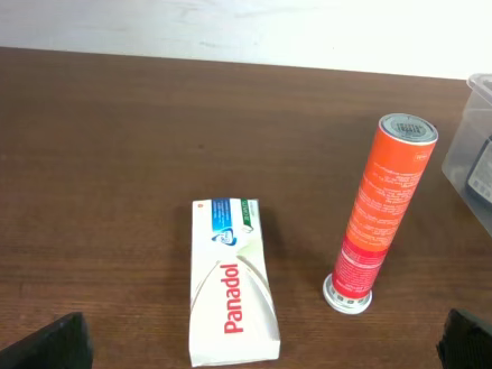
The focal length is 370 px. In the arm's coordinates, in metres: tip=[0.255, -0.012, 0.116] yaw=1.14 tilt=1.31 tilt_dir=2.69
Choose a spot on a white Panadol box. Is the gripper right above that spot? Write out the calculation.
White Panadol box: pixel (232, 315)
Where the gripper would land: below the picture
Error right in the picture ≈ -0.013 m
Error up in the picture ≈ 0.067 m
Picture right, in the arm's axes = (cos(yaw), sin(yaw)) = (cos(1.14), sin(1.14)) = (0.418, 0.909)
Picture up, in the arm's axes = (-sin(yaw), cos(yaw)) = (-0.909, 0.418)
Move = error right * picture right + error up * picture up = -0.013 * (0.418, 0.909) + 0.067 * (-0.909, 0.418) = (-0.066, 0.016) m
New position = tip + move = (0.255, -0.012) + (-0.066, 0.016) = (0.189, 0.004) m
Distance to move = sqrt((-0.066)^2 + 0.016^2) = 0.068 m
Lined up (within 0.02 m)? 0.068 >= 0.02, so no
